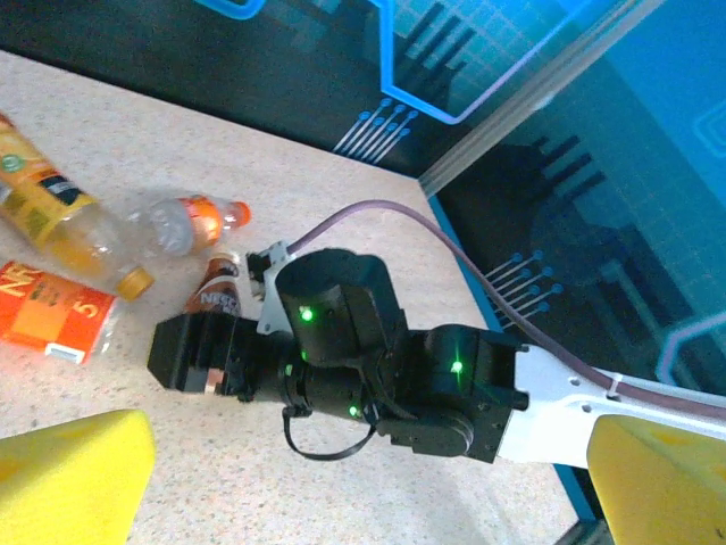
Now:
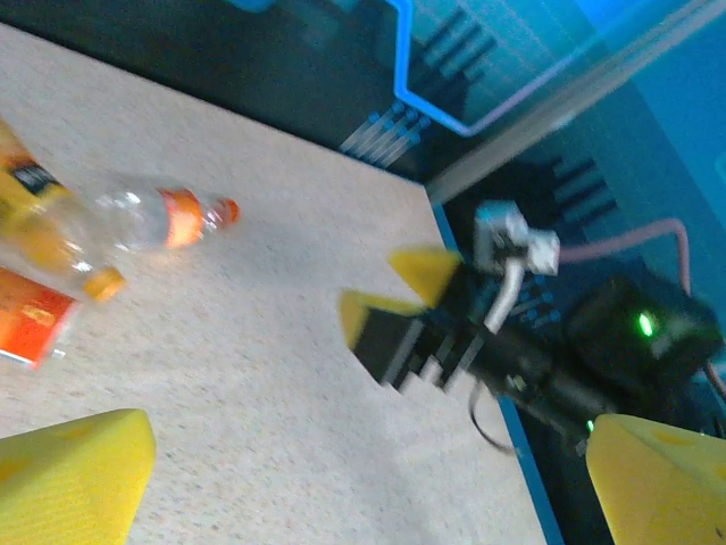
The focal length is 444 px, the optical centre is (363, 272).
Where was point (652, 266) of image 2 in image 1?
[644, 229]
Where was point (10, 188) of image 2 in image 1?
[42, 199]
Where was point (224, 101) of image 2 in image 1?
[221, 112]
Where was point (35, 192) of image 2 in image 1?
[65, 202]
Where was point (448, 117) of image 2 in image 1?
[434, 109]
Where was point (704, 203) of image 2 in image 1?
[686, 163]
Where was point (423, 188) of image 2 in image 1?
[416, 180]
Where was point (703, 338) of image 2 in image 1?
moved
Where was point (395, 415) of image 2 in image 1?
hidden
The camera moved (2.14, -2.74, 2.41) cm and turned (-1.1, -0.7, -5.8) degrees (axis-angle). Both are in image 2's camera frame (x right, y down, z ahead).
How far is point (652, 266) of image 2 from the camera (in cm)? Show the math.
Match in image 1: (644, 229)
Lens distortion: small
Without the rotation = (644, 229) rotated by (1.1, 0.7, 5.8) degrees = (655, 249)
Parallax in y = 249 - 266 = -17 px
Pixels from centre = 249 - 272 = -23 px
Depth = (focal length · move down - pixels from centre · move ahead) / parallax = (444 · (-2.74) - (-23) · 2.41) / (-17) = (-1216.56 - (-55.43)) / (-17) = -1161.13 / (-17) = 68.3 cm
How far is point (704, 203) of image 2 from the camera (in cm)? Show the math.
Match in image 1: (686, 163)
Lens distortion: small
Without the rotation = (686, 163) rotated by (1.1, 0.7, 5.8) degrees = (706, 187)
Parallax in y = 187 - 203 = -16 px
Pixels from centre = 187 - 272 = -85 px
Depth = (focal length · move down - pixels from centre · move ahead) / parallax = (444 · (-2.74) - (-85) · 2.41) / (-16) = (-1216.56 - (-204.85)) / (-16) = -1011.71 / (-16) = 63.2 cm
